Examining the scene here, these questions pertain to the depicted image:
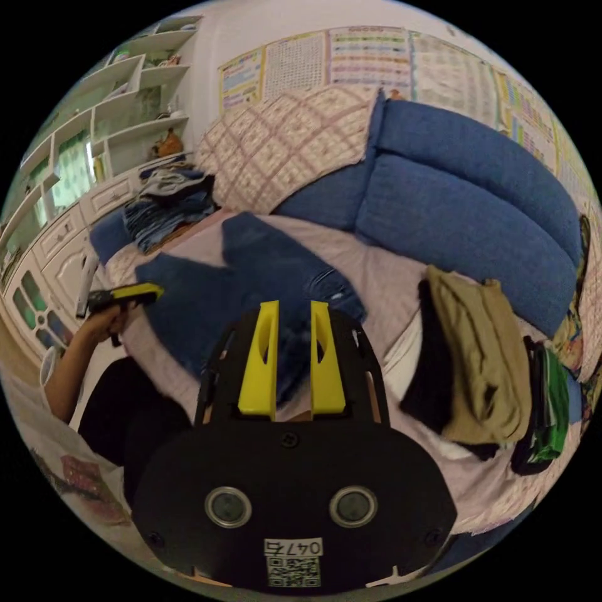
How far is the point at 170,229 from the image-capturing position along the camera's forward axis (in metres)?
1.017

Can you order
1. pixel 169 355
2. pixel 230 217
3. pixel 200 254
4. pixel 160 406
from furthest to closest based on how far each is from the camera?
pixel 230 217
pixel 200 254
pixel 169 355
pixel 160 406

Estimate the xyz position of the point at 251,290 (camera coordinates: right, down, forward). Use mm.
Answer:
(-183, -56, 611)

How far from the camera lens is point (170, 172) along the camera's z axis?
0.827m

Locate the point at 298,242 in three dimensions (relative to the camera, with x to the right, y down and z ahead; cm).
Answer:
(-1.9, -29.4, 79.6)

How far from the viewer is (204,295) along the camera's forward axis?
0.608 meters

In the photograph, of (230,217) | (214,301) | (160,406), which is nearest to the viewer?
(160,406)

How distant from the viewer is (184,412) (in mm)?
365

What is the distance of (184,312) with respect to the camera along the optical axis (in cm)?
55.1

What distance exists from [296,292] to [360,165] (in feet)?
2.584

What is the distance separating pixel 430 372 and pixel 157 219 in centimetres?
167.4

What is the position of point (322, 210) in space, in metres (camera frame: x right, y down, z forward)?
(0.111, -0.550, 0.928)

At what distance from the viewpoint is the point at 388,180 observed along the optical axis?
0.681 meters

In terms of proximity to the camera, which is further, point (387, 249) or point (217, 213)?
point (217, 213)

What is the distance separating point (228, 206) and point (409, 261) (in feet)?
4.375

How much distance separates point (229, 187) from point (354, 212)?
3.066ft

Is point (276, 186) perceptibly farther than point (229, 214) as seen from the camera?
No

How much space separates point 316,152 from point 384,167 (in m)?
0.369

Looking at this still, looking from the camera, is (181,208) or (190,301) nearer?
(190,301)

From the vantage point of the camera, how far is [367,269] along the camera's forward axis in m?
0.745

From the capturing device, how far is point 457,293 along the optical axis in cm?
45.3

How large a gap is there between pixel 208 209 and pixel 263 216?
0.509 metres

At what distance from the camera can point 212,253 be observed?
84.4 cm
